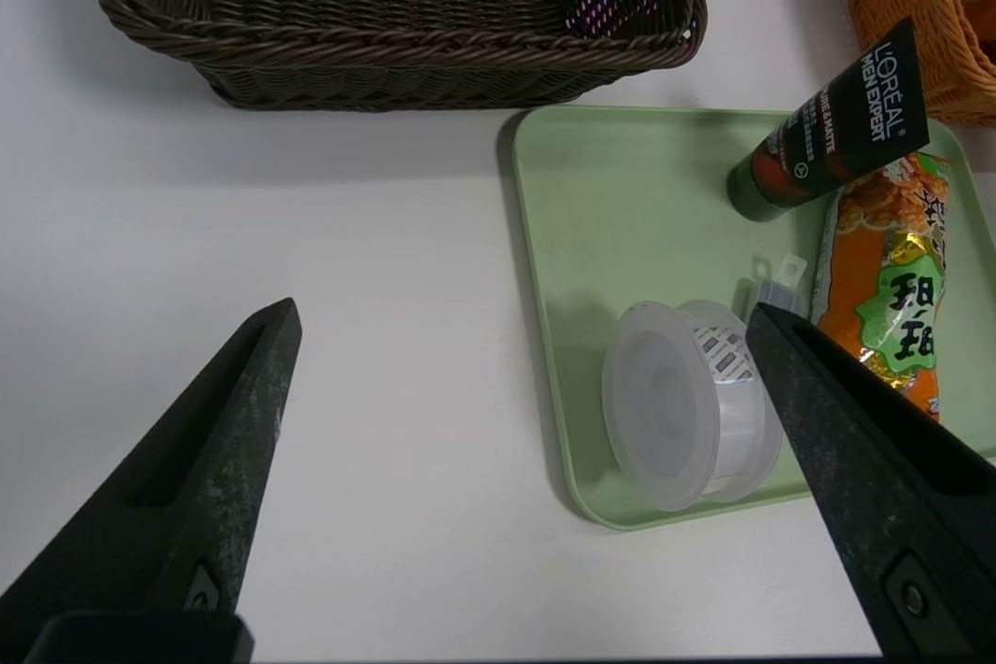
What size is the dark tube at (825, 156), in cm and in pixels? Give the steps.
Actual size ≈ 12.5 cm
Opposite edges: (752, 219), (919, 77)
Apparent size = √((919 - 752)² + (219 - 77)²) = 219 px
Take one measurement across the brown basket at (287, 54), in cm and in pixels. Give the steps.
Actual size ≈ 25.8 cm
Opposite edges: (170, 55), (693, 55)
Apparent size = 693 - 170 = 523 px
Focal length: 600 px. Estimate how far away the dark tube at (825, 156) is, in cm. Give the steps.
Distance from the camera = focal length · actual size / apparent size = 600 · 12.5 / 219 = 34.2 cm
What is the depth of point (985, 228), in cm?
46.5
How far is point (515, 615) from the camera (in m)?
0.320
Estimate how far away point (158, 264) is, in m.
0.323
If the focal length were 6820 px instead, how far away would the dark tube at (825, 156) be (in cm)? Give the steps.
Distance from the camera = focal length · actual size / apparent size = 6820 · 12.5 / 219 = 389.3 cm
